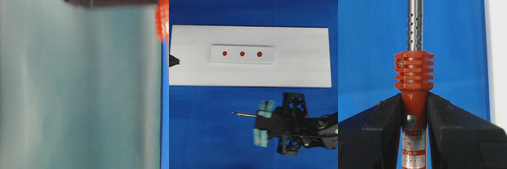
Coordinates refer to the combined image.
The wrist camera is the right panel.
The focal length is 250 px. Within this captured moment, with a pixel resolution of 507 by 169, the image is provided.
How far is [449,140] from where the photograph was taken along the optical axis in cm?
7.8

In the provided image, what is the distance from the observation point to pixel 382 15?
0.922ft

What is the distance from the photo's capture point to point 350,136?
0.078 m

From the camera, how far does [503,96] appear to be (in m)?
0.317

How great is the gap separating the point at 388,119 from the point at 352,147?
0.082 feet

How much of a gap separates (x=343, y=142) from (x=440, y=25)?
23.8 centimetres

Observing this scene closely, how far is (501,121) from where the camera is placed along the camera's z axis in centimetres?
32.2

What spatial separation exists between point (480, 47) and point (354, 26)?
0.151m

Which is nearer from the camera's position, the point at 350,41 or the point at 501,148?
the point at 501,148

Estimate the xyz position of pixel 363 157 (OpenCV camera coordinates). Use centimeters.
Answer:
(-1.7, 2.1, 7.0)

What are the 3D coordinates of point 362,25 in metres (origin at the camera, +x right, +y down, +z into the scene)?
(-0.069, -0.067, 0.279)

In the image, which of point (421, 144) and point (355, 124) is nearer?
point (355, 124)

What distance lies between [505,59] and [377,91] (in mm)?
163

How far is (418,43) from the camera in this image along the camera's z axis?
0.498 feet

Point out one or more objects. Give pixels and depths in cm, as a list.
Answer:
- soldering iron (413, 75): 14.5 cm

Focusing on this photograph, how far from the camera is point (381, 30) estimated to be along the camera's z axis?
0.930 feet

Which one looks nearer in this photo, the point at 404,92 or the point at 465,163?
the point at 465,163

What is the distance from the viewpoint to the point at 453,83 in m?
0.306
